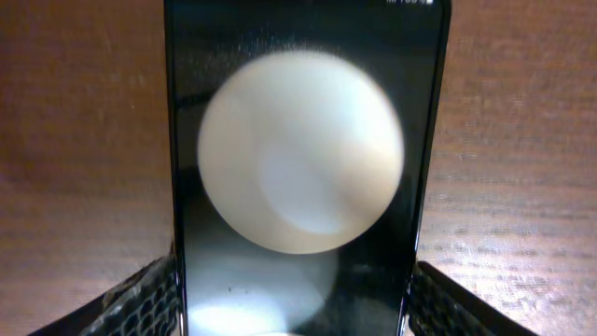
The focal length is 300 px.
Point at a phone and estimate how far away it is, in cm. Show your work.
Location: (256, 290)
Edge pixels: (172, 168), (427, 168)
Apparent size = 427 - 172 = 255 px
Actual size ≈ 6.9 cm
Distance = focal length · actual size / apparent size = 300 · 6.9 / 255 = 8.1 cm
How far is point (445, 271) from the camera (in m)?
0.106
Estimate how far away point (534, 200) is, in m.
0.102
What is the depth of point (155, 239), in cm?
9.6
